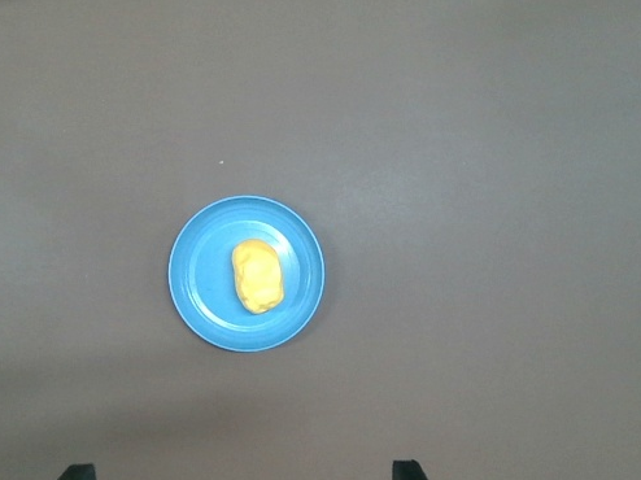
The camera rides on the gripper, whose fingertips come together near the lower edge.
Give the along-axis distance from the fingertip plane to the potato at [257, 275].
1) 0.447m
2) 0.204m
1
